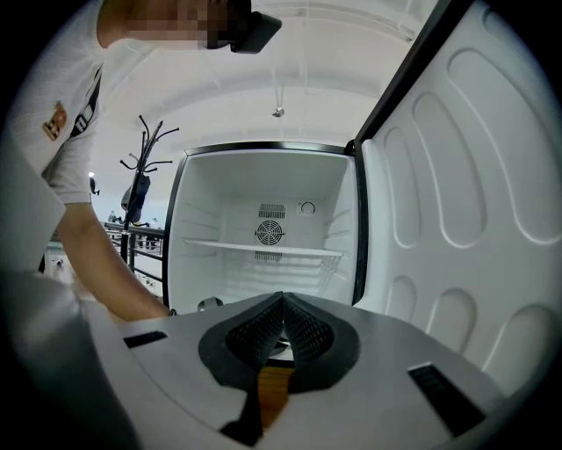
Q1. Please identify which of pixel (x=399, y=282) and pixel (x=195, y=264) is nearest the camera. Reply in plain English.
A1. That would be pixel (x=399, y=282).

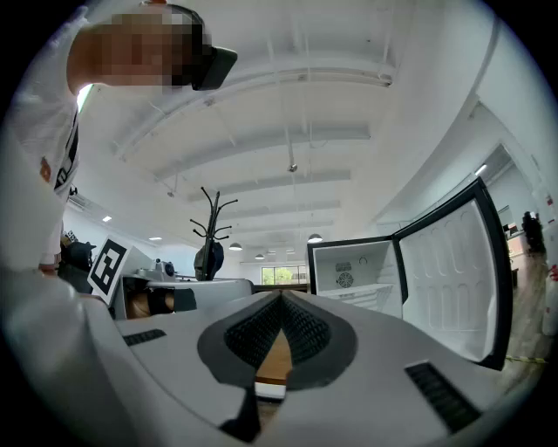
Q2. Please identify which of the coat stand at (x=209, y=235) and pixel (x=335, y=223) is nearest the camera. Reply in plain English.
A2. That would be the coat stand at (x=209, y=235).

